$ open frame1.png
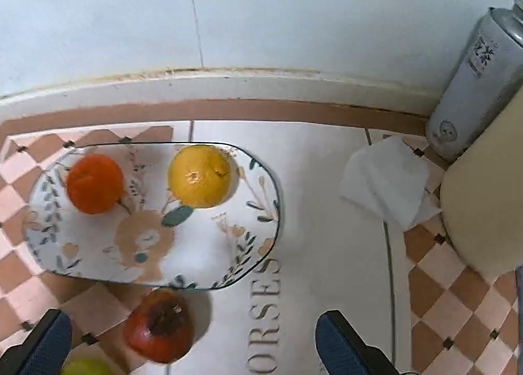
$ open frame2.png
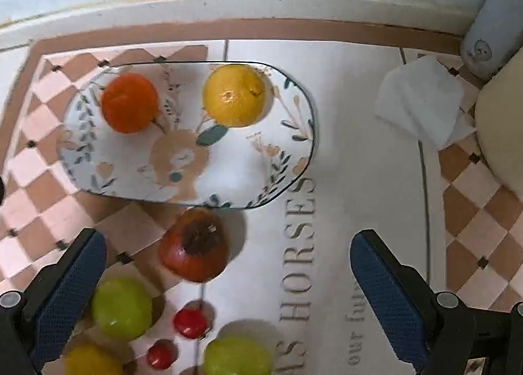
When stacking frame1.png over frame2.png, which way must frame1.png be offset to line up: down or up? Up
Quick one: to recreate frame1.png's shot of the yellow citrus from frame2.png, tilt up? Yes
